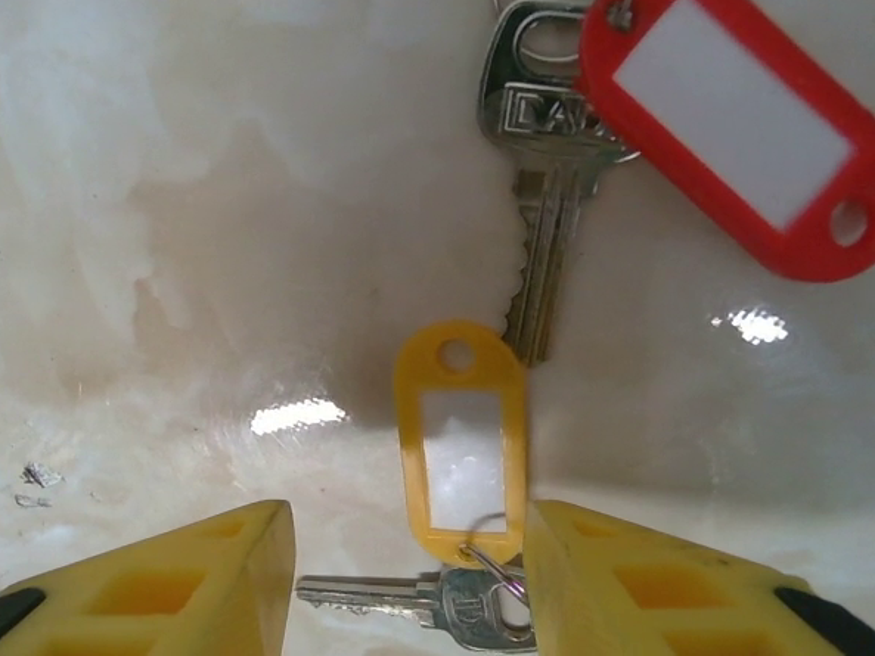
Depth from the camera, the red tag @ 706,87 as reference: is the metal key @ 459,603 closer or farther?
farther

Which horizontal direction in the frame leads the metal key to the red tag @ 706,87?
right

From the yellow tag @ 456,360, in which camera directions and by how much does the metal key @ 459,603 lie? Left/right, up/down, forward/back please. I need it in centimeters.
right by 0.2, down by 5.1 and forward by 1.9

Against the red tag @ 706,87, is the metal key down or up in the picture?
down

